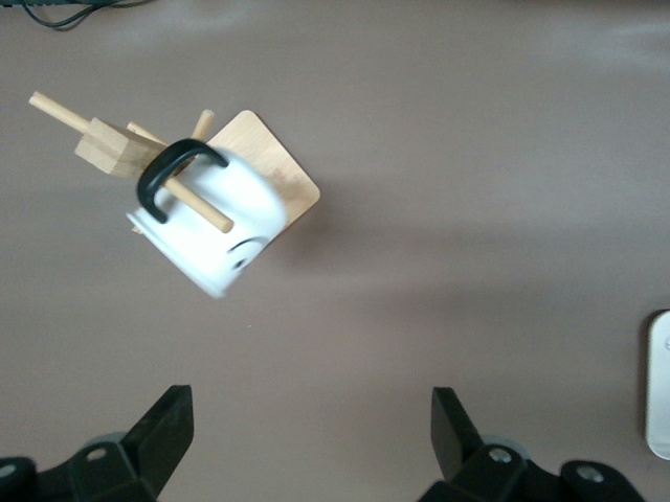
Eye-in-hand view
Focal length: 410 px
The Euclidean distance from the gripper fingertips to the cup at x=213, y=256 is sixteen centimetres.
The Euclidean distance from the gripper fingertips to the black handle is eighteen centimetres.
